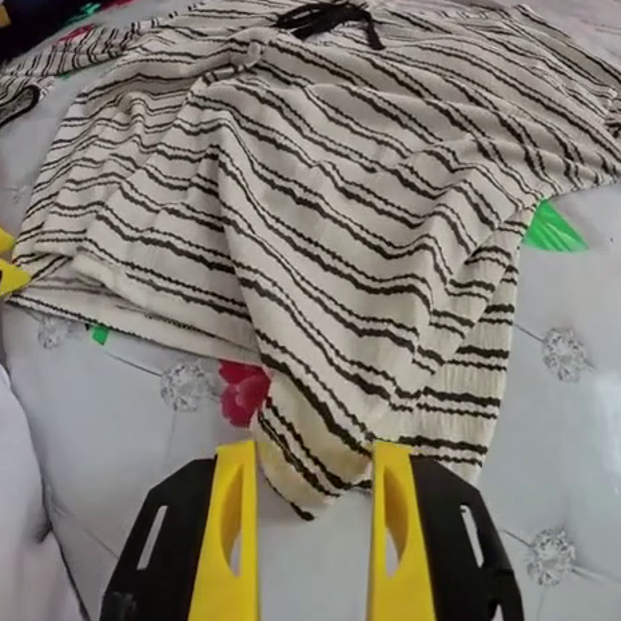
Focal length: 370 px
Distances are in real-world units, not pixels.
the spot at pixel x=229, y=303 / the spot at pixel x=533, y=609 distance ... 31.2 cm.
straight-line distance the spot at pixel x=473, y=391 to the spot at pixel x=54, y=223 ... 41.3 cm.
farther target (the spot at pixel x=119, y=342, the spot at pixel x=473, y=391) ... The spot at pixel x=119, y=342.
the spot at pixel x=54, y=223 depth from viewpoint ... 34.6 cm.
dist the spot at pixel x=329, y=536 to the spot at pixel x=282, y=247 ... 21.4 cm.
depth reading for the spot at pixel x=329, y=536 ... 20.8 cm.
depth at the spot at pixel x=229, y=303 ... 28.3 cm.
